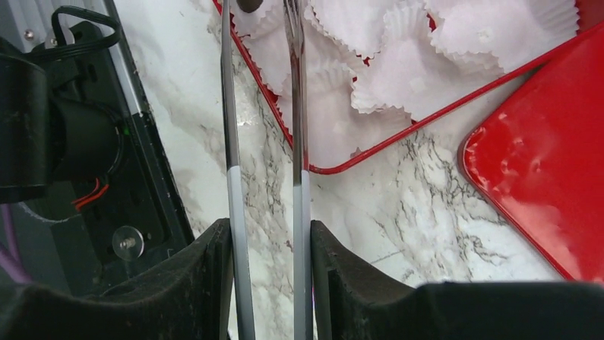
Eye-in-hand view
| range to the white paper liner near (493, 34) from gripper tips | 18.8 cm |
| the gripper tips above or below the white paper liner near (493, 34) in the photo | below |
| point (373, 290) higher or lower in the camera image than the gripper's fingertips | lower |
